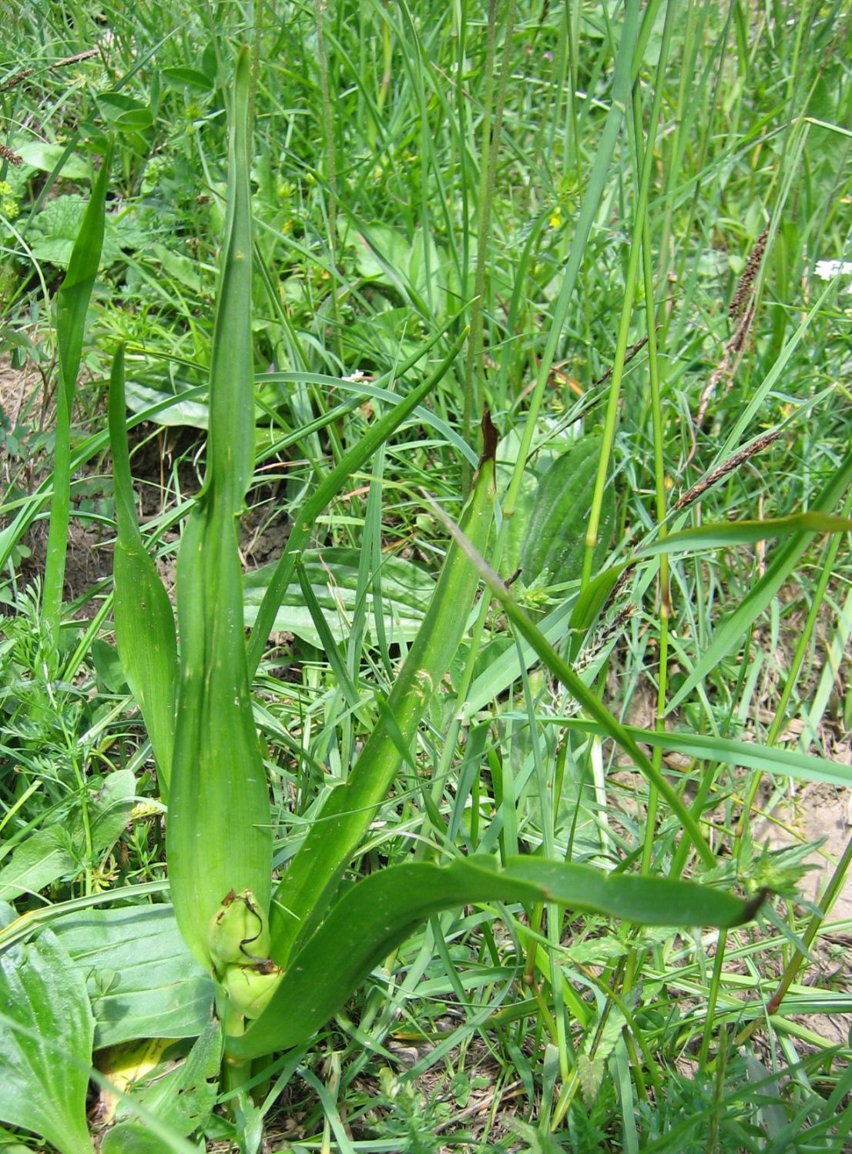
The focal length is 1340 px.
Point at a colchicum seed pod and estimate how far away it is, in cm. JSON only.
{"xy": [238, 931], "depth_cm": 35.3}
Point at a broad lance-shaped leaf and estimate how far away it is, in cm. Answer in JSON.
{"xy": [215, 617], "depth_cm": 34.8}
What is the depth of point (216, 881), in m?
0.358
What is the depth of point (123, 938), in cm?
39.2
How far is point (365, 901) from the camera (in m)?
0.303
